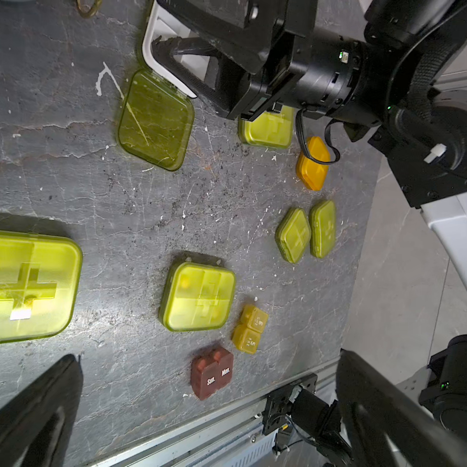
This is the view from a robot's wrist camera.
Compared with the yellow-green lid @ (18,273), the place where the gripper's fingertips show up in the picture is lower.
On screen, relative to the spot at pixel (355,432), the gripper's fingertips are higher.
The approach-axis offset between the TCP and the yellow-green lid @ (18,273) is 8 cm.
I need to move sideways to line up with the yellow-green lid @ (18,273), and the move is 13 cm left.
